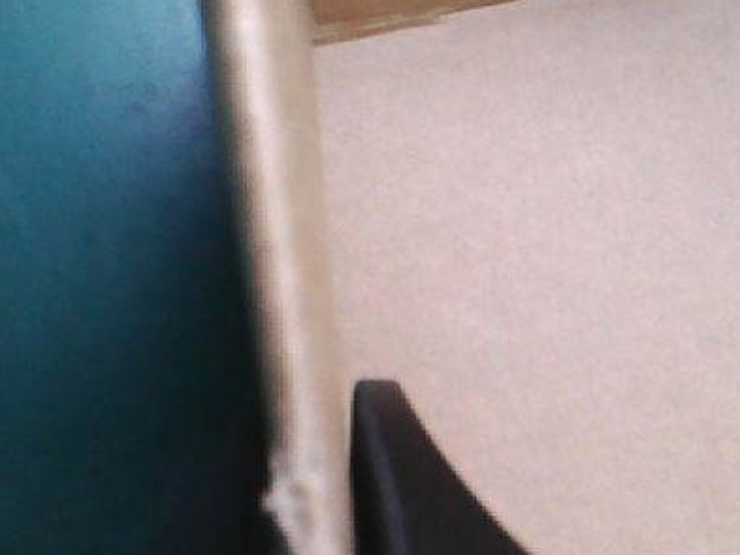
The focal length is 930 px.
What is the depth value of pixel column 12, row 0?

13.8 cm

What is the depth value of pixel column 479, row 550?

8.1 cm

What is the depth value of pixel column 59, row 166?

14.2 cm

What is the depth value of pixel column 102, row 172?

14.4 cm

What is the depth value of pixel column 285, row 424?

10.2 cm

